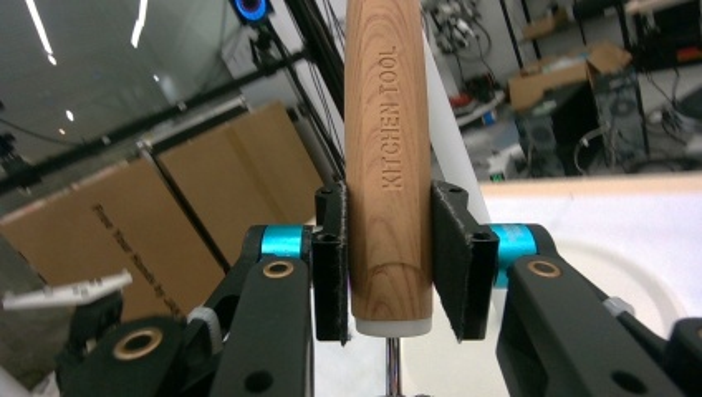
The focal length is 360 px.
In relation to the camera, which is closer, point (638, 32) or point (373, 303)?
point (373, 303)

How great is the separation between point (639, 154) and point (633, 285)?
1.517 metres

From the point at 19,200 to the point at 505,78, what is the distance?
3201 mm

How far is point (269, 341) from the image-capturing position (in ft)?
0.165

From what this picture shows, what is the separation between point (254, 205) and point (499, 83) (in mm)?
2183

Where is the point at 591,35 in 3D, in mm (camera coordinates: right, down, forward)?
(1563, -1055, 2313)

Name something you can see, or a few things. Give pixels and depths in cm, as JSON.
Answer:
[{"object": "handle", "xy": [389, 149], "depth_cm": 9.4}]

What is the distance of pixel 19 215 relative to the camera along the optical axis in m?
1.478

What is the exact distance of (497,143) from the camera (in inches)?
86.89

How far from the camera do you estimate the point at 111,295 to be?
1.171 feet

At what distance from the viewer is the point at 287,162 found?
2.112 m

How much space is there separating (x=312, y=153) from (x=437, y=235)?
2191 millimetres

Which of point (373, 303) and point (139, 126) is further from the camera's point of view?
point (139, 126)

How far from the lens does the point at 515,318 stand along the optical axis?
0.226ft

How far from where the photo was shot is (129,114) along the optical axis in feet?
8.063

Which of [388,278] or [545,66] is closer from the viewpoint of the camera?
[388,278]

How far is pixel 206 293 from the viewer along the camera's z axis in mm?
1834

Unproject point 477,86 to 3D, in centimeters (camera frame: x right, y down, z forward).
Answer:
(102.2, -89.7, 289.1)
